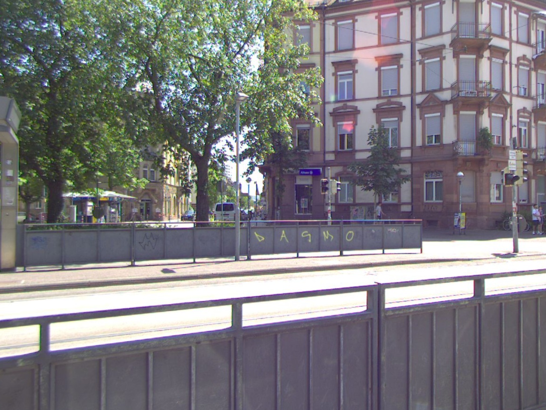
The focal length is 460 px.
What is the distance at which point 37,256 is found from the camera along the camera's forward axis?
10.5 m

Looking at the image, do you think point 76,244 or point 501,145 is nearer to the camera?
point 76,244

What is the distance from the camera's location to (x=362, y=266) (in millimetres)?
11056

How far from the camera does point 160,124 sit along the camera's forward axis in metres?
20.2

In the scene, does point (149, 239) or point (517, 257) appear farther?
point (517, 257)

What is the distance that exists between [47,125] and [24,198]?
38.7 meters

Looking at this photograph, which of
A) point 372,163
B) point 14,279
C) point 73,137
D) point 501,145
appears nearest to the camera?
point 14,279

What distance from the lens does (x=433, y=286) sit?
8.26m

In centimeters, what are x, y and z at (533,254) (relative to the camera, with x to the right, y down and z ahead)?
(800, 147, 1344)

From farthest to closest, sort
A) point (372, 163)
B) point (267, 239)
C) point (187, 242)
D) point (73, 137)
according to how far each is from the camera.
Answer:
point (372, 163), point (73, 137), point (267, 239), point (187, 242)

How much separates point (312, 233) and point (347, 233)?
1107 mm

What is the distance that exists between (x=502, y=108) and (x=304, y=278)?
2676cm

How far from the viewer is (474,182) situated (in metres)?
29.3

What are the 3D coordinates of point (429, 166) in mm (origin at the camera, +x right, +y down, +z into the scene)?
(10601, -2500, 30344)

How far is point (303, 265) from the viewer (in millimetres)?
10699

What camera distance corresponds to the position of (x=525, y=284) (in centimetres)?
835

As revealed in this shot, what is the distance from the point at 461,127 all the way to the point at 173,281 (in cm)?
2565

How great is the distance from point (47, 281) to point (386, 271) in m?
6.74

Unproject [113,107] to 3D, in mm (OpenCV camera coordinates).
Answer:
(-6740, -3999, 20665)

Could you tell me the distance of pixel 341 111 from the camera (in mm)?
33922

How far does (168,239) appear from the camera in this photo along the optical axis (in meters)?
11.5

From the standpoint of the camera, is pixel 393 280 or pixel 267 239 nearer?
pixel 393 280

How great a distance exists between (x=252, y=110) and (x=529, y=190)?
2285 cm
